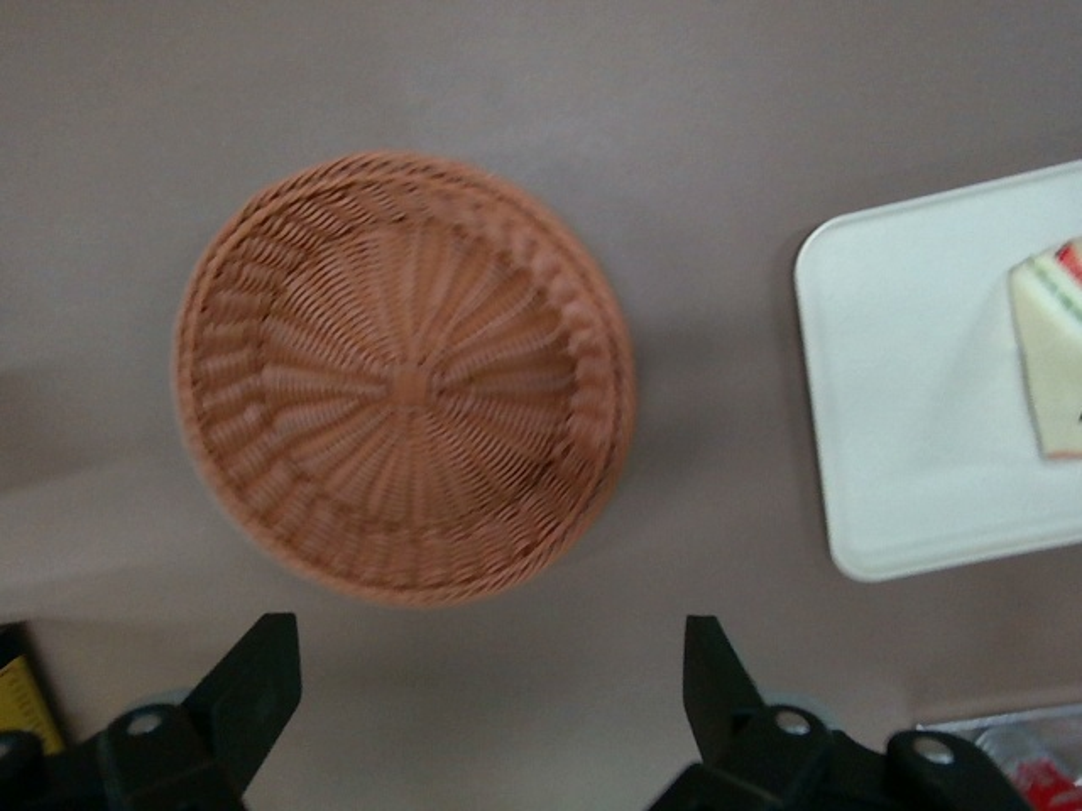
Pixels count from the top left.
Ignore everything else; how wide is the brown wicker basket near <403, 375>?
Approx. 28.7 cm.
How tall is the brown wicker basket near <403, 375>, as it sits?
Approx. 6.1 cm.
